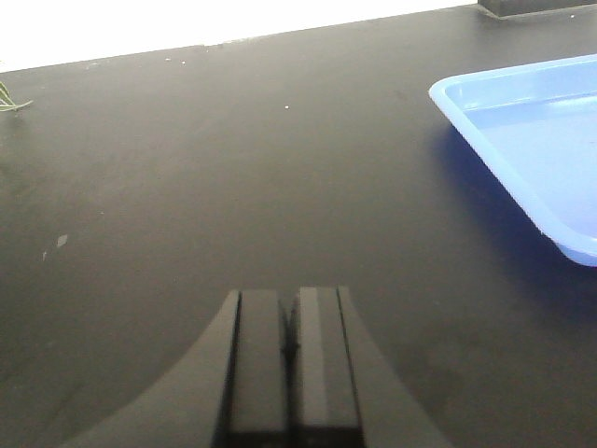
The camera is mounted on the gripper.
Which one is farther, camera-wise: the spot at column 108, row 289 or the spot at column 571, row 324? the spot at column 108, row 289
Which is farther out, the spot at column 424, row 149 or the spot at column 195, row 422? the spot at column 424, row 149
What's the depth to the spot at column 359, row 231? roughly 0.333 metres
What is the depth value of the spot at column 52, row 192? roughly 0.434 metres
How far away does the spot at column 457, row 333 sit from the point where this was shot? roughly 0.253 metres
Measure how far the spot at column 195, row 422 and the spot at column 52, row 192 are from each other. roughly 0.425 metres
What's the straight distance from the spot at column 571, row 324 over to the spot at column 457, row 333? roughly 0.059 metres
